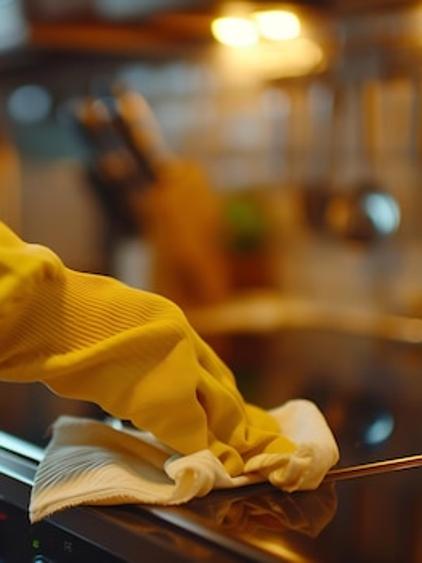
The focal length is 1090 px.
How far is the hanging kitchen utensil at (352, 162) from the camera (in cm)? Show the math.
Endpoints: (358, 85), (357, 241)
Real size ≈ 19.9 cm
Apparent size = √((358 − 357)² + (241 − 85)²) = 156 px
Distance from the camera = focal length × real size / apparent size = 1090 × 19.9 / 156 = 139.0 cm
